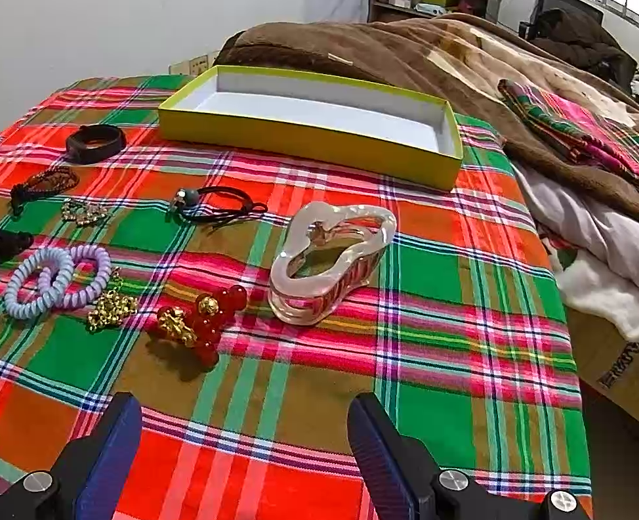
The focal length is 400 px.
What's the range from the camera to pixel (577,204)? About 48.5 cm.
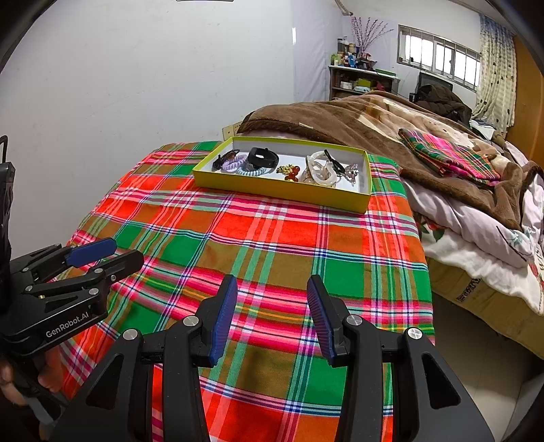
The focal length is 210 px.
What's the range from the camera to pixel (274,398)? About 12.7 cm.
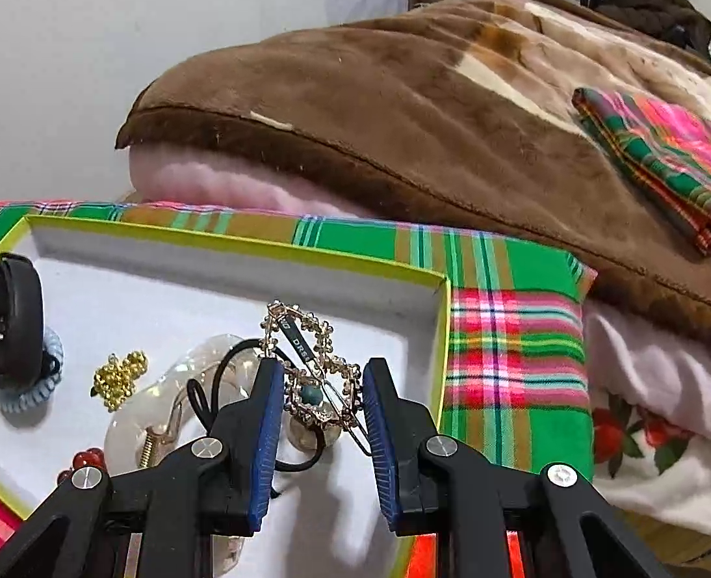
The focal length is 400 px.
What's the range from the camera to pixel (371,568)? About 11.7 cm.
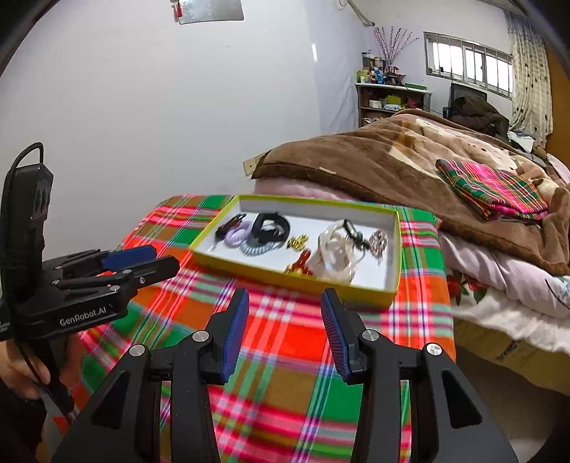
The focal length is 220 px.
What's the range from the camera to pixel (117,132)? About 62.4 cm.
